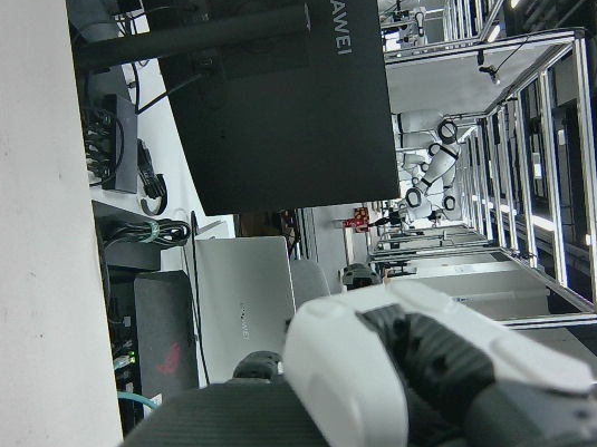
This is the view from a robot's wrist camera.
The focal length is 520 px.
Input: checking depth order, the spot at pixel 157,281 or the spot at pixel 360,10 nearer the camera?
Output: Should be the spot at pixel 360,10.
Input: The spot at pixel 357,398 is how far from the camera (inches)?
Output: The camera is 3 in from the spot at pixel 357,398.
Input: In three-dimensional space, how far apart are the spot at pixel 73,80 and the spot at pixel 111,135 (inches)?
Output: Just about 6 in.
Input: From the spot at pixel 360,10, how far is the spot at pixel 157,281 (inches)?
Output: ~19 in
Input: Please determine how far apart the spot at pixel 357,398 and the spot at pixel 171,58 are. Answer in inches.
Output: Looks like 31 in.
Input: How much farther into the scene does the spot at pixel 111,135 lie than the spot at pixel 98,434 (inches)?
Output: Approximately 7 in.
